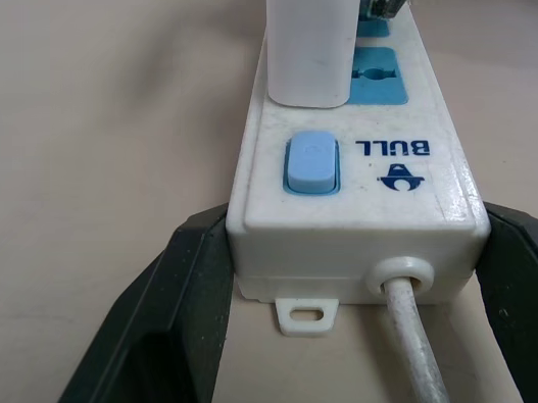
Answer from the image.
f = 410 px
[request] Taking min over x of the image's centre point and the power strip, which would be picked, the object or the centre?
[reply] the centre
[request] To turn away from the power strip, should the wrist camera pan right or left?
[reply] left
